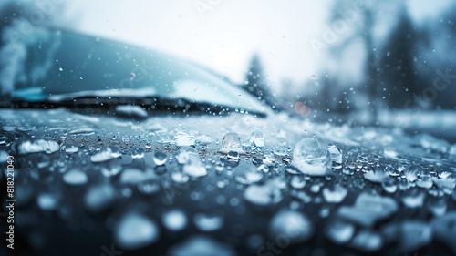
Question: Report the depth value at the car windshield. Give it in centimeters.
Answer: 84 cm

